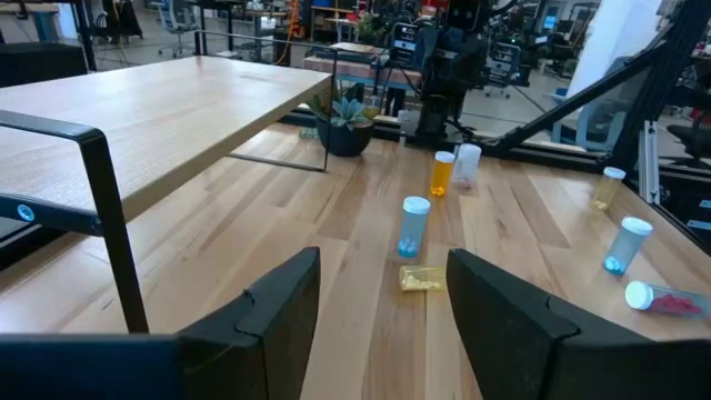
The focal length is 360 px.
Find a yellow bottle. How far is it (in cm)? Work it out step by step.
Pixel: (442, 157)
Edge pixels: (438, 196), (446, 152)
Span in pixels = √((446 - 438)² + (196 - 152)²) = 45 px
True span ≈ 6.7 cm
Depth = focal length · true span / span in pixels = 360 · 6.7 / 45 = 53.6 cm
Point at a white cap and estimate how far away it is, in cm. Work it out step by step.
Pixel: (638, 292)
Edge pixels: (639, 281), (639, 309)
Span in pixels = 309 - 281 = 28 px
True span ≈ 2.7 cm
Depth = focal length · true span / span in pixels = 360 · 2.7 / 28 = 34.7 cm
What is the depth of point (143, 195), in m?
0.166
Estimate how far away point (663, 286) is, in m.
0.395
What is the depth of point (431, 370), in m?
0.270
